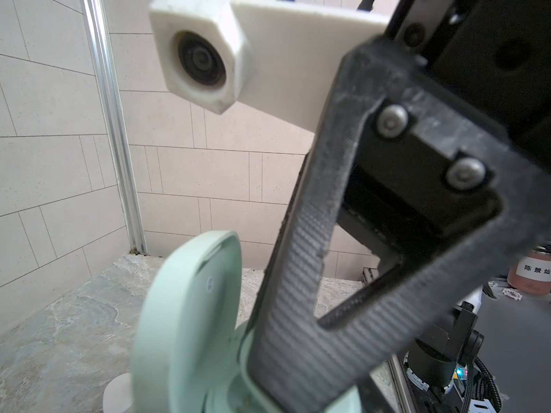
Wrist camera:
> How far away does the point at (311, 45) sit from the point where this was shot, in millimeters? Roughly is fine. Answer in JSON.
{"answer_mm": 88}
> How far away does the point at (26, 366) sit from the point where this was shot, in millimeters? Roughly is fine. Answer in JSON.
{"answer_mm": 386}
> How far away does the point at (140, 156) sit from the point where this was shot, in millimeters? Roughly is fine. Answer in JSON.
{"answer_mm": 700}
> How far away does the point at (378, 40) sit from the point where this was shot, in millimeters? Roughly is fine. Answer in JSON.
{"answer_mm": 65}
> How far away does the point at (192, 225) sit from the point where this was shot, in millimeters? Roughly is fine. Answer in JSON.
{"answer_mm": 738}
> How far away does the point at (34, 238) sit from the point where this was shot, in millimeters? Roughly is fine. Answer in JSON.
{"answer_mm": 511}
